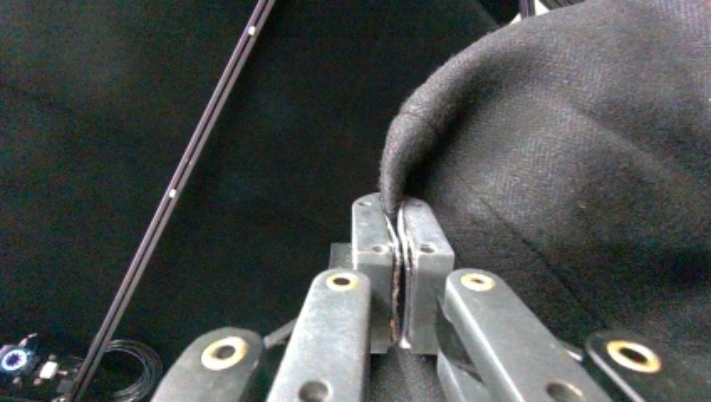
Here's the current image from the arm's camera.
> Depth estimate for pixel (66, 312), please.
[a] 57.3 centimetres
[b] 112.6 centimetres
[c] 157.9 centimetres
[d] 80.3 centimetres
b
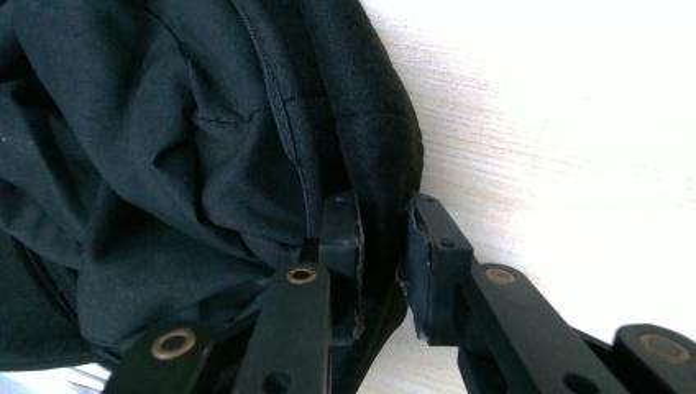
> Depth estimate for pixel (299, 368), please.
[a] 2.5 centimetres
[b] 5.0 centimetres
b
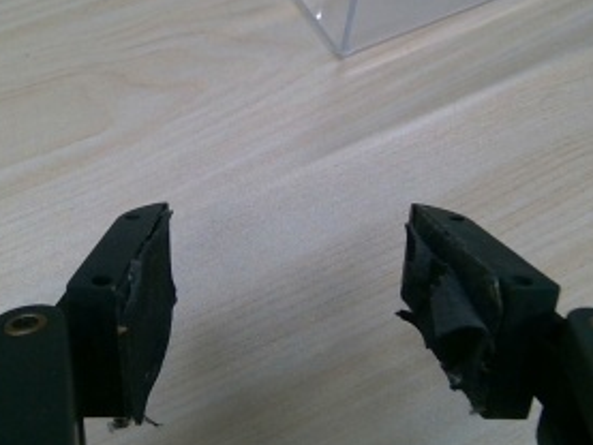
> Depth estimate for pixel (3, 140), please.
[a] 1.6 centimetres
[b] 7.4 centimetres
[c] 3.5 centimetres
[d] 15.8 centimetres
d
